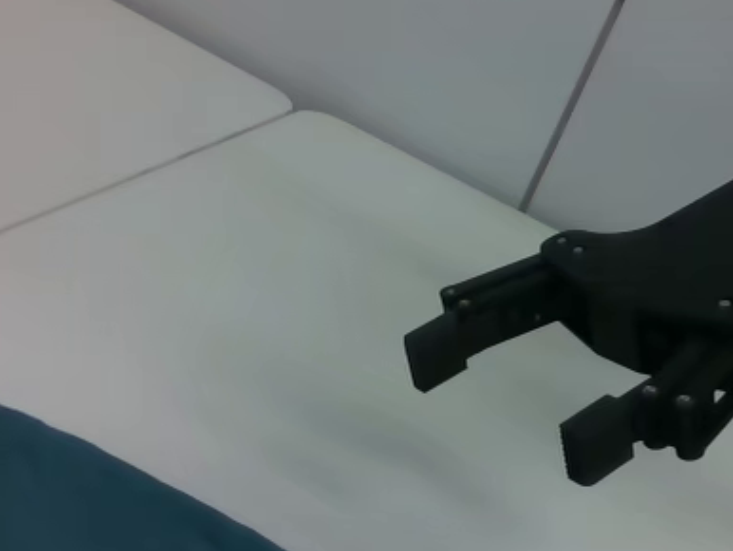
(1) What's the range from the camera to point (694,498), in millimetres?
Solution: 579mm
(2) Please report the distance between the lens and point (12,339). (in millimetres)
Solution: 496mm
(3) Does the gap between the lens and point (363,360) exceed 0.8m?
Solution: Nope
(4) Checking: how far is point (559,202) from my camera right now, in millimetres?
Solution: 830mm
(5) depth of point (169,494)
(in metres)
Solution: 0.440m
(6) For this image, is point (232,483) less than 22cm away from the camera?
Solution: Nope
